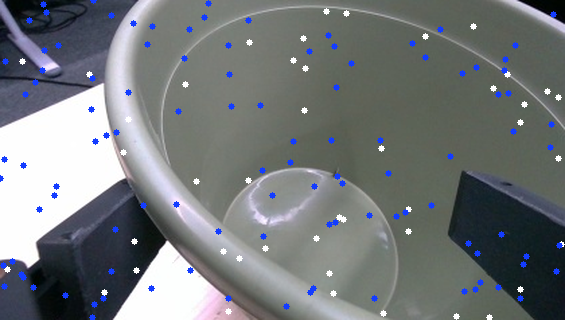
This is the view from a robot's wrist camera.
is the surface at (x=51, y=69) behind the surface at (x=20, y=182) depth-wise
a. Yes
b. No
a.
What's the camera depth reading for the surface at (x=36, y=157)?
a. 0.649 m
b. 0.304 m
b.
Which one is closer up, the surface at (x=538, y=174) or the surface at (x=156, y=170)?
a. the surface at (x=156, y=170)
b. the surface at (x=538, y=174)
a.
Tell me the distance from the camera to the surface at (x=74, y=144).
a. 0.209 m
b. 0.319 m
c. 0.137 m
b.
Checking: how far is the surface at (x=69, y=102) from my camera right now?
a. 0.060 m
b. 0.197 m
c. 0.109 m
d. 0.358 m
d.
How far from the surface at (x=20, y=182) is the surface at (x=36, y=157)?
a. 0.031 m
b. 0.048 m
a.
